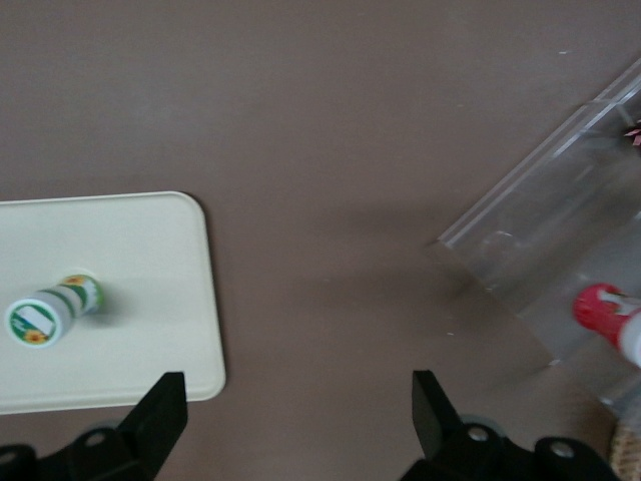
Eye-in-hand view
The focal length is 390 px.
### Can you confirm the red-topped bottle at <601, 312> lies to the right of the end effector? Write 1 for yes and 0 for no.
1

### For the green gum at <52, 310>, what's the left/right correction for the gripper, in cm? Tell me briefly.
Estimate: 26.3 cm left.

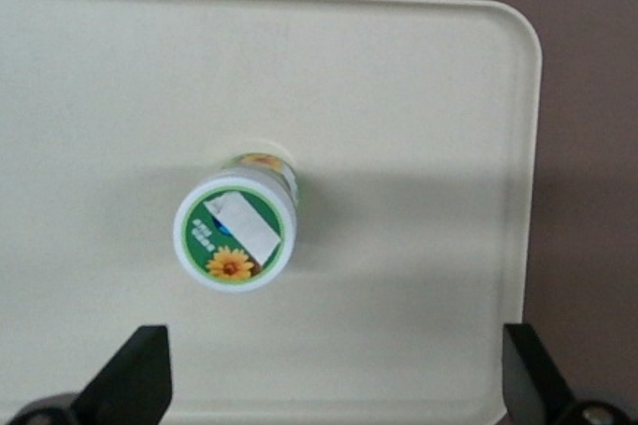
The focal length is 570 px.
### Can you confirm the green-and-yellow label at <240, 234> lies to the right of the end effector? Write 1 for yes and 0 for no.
0

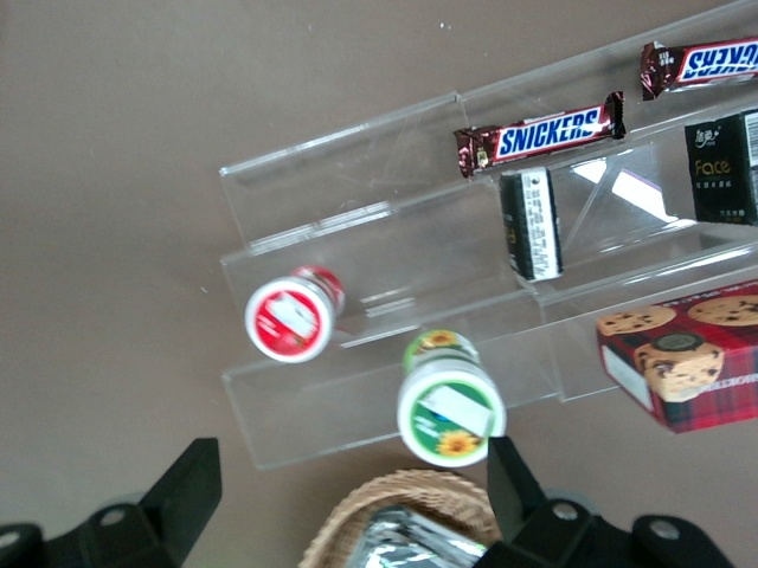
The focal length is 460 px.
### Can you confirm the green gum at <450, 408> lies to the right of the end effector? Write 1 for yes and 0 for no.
1

